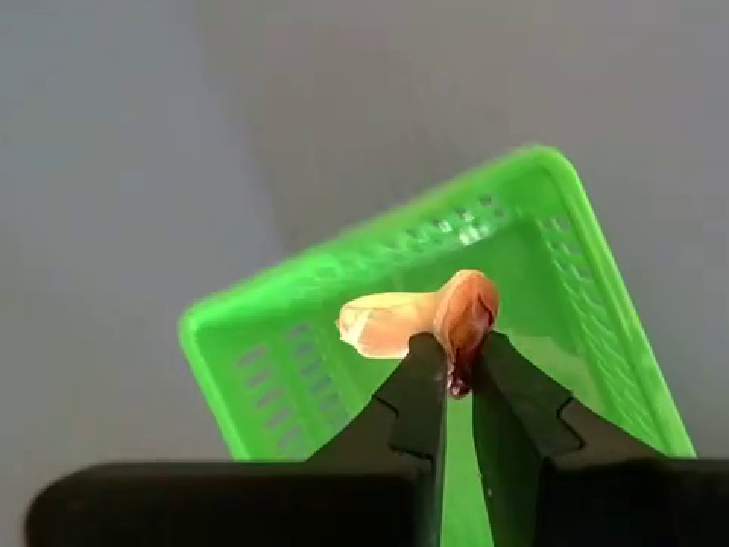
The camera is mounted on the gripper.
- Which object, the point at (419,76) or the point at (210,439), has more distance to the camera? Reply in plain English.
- The point at (210,439), I'd say.
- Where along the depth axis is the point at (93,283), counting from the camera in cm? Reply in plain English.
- Its depth is about 22.8 centimeters.
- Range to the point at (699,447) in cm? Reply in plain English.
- Roughly 15.4 centimeters.
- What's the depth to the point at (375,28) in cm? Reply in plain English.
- Maybe 16.6 centimeters.
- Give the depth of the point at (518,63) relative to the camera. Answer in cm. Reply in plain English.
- It's roughly 15.3 centimeters from the lens.
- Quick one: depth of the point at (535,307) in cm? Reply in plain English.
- I'd estimate 16.2 centimeters.
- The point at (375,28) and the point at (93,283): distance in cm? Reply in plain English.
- Approximately 16.2 centimeters.
